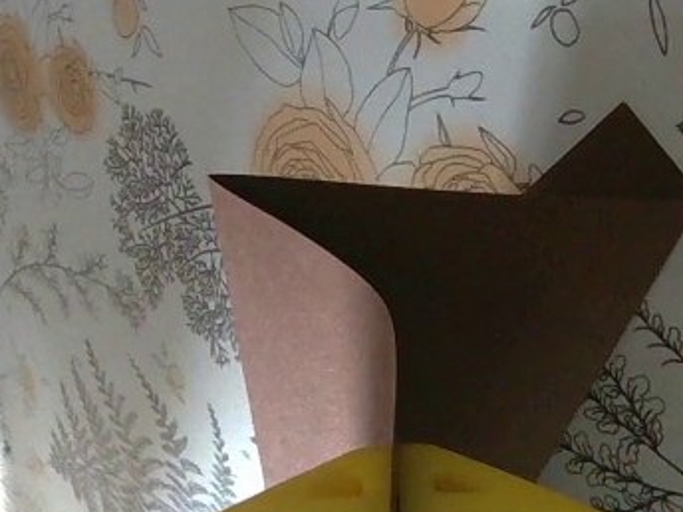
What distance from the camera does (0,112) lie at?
276mm

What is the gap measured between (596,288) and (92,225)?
0.180 metres

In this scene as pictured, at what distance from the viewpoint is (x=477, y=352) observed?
105 millimetres

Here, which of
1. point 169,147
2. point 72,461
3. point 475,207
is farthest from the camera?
point 72,461

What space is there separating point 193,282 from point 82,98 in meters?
0.068

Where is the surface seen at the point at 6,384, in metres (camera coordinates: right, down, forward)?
(-0.144, 0.055, 0.349)

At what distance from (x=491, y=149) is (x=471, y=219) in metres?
0.032

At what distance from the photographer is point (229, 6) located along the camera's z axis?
0.552 feet

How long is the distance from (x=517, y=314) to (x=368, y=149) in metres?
0.057

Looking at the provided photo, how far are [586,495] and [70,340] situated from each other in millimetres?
204

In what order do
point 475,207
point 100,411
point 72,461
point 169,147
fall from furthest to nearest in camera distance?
point 72,461 > point 100,411 > point 169,147 > point 475,207

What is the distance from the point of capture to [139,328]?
24.0 centimetres

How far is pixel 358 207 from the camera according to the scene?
0.099 m

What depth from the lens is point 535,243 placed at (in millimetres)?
102

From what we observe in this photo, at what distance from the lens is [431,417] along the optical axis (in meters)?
0.108

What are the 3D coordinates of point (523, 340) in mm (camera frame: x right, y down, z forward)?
(25, 11, 105)

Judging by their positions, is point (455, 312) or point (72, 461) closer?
point (455, 312)

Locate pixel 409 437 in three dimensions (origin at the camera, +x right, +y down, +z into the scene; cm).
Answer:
(0.9, 2.5, 10.8)

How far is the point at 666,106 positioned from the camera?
0.104 metres

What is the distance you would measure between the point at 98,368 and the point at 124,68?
11.2 centimetres

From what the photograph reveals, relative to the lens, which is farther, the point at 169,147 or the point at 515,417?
the point at 169,147

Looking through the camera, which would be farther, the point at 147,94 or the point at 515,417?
the point at 147,94

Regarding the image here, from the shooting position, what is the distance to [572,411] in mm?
123
